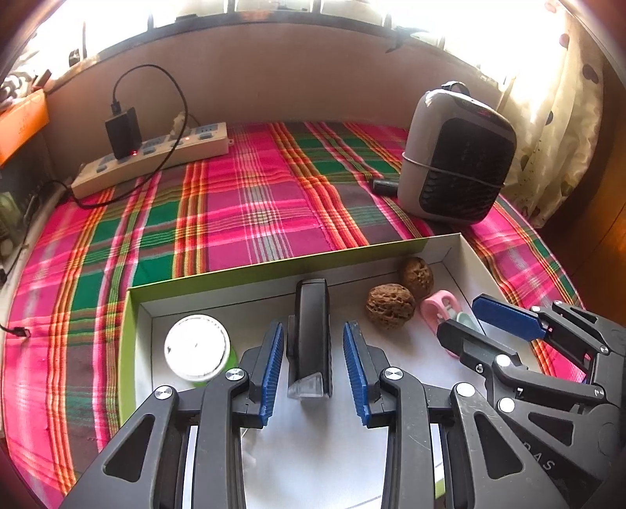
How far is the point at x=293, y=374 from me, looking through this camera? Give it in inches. About 4.2 inches.
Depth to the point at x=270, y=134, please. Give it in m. About 0.333 metres.
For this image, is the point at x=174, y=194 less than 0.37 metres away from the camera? Yes.
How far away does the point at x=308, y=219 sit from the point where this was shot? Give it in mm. About 210 millimetres.
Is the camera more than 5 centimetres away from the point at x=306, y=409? Yes.
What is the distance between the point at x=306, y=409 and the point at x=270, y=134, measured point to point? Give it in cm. About 36.2 centimetres.
